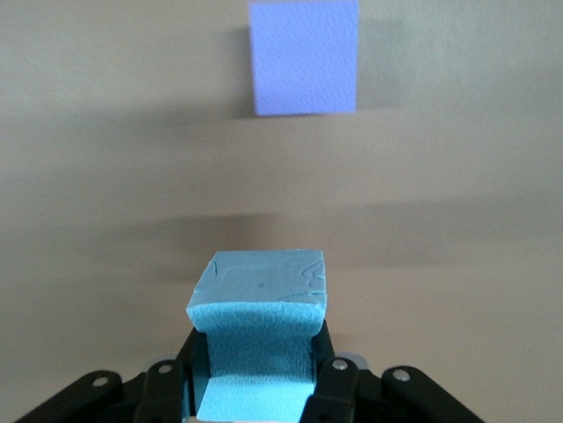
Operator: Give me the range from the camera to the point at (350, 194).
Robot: 27.8 cm
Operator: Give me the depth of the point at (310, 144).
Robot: 26.5 cm
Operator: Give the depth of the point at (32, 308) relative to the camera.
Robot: 33.4 cm
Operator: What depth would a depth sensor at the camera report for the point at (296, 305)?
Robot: 13.9 cm
